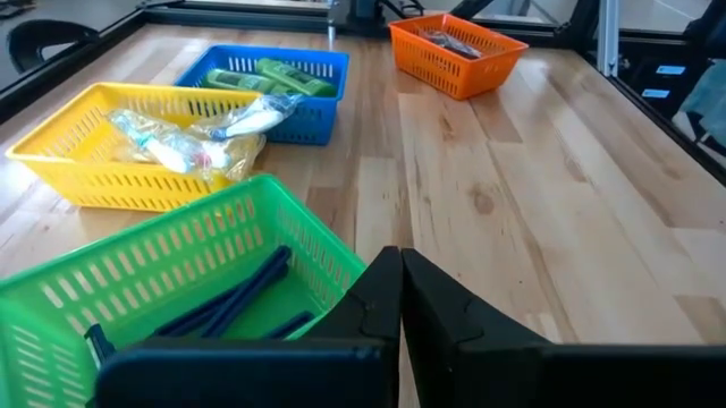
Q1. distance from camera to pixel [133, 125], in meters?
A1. 0.281 m

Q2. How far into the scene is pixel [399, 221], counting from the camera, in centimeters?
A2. 29.8 cm

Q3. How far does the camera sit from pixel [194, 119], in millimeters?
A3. 330 mm

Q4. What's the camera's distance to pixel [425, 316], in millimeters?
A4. 74 mm

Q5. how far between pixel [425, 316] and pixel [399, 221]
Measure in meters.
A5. 0.225 m

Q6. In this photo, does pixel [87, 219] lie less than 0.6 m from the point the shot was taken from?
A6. Yep

